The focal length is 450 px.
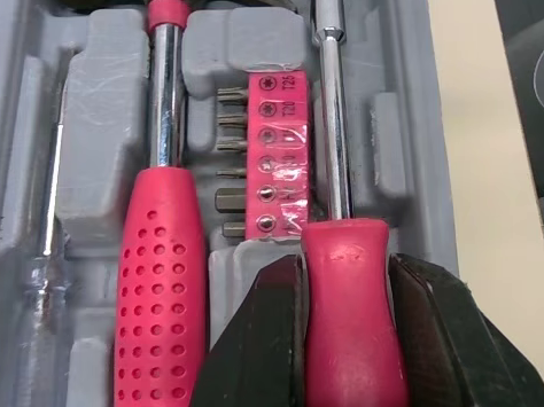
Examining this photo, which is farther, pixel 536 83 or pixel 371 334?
pixel 536 83

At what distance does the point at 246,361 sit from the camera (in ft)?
0.205

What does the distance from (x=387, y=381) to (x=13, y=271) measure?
0.092 meters

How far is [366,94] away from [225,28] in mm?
43

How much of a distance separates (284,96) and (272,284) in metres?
0.059

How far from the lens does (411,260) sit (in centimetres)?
8.7

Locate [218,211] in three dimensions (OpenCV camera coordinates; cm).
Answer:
(-1.3, 0.2, 11.8)

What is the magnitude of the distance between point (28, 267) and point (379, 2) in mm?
121

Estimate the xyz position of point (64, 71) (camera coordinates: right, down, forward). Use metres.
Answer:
(-0.058, -0.037, 0.132)

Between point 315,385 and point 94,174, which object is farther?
point 94,174

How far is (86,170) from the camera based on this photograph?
11.9 cm

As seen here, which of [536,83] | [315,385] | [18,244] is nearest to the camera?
[315,385]

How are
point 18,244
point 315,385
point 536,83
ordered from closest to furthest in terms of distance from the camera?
1. point 315,385
2. point 18,244
3. point 536,83

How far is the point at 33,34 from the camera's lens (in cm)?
13.3

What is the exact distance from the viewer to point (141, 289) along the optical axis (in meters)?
0.108

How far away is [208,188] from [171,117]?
0.021 meters

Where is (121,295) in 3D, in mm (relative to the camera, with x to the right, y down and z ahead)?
(-36, 22, 109)

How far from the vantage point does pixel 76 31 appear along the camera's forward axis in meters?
0.136

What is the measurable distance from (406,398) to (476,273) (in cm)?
5.9

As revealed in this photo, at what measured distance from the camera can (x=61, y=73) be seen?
132 mm

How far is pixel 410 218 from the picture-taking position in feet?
0.369

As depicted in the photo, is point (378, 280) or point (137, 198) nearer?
point (378, 280)

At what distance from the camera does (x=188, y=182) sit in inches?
4.60
